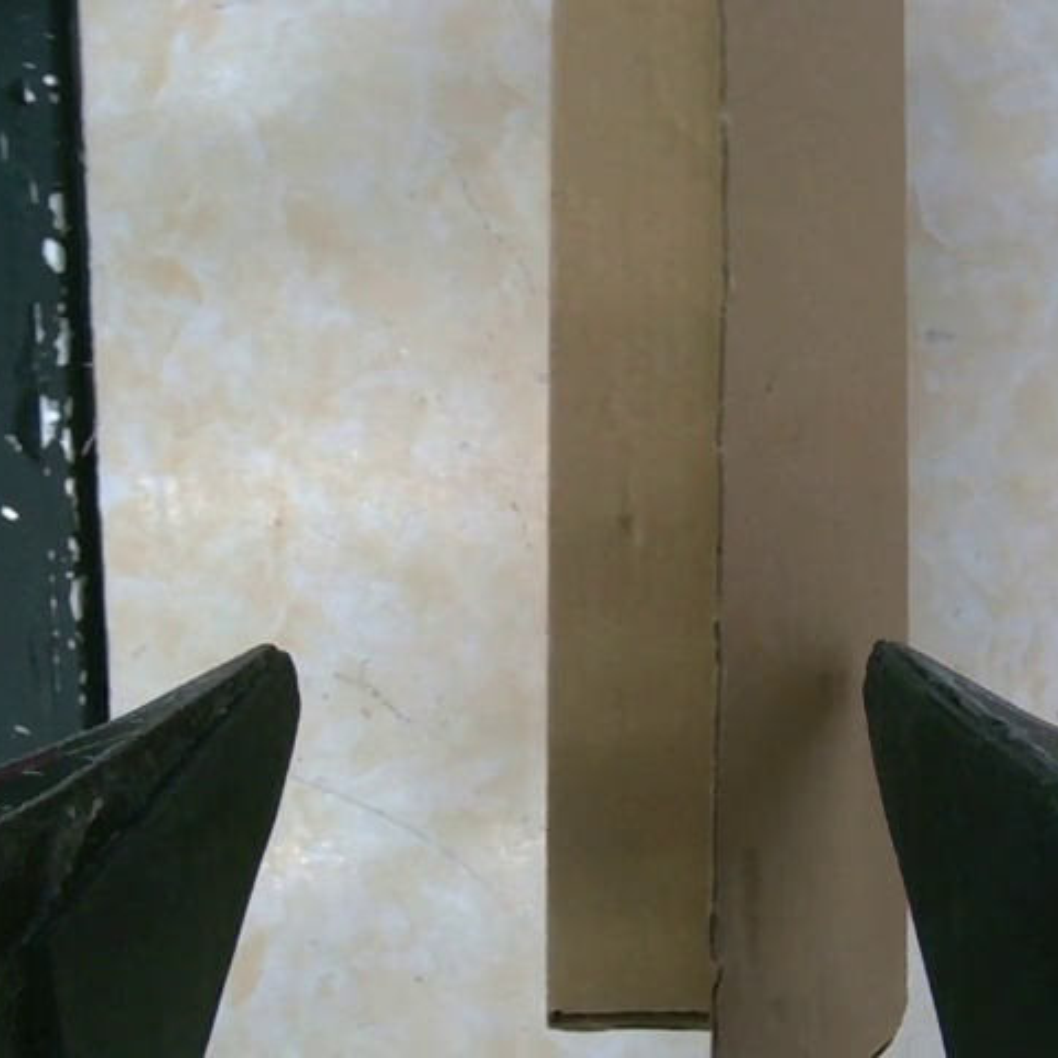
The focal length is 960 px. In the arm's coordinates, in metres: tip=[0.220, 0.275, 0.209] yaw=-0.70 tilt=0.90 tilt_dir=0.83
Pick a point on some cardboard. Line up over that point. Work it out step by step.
Cardboard: at (730, 296)
Going straight down, the gripper lands at: (577, 660)
Gap right in the picture ≈ 0.023 m
Gap up in the picture ≈ 0.058 m
Picture right, in the arm's axes = (cos(yaw), sin(yaw)) = (cos(-0.70), sin(-0.70)) = (0.765, -0.644)
Picture up, in the arm's axes = (-sin(yaw), cos(yaw)) = (0.644, 0.765)
Move = gap right × picture right + gap up × picture up = 0.023 × (0.765, -0.644) + 0.058 × (0.644, 0.765) = (0.055, 0.030) m
New position = tip + move = (0.220, 0.275) + (0.055, 0.030) = (0.275, 0.305) m
Distance to move = √(0.055² + 0.030²) = 0.063 m
Lined up to begin with (within 0.02 m)? 0.063 ≥ 0.02, so no
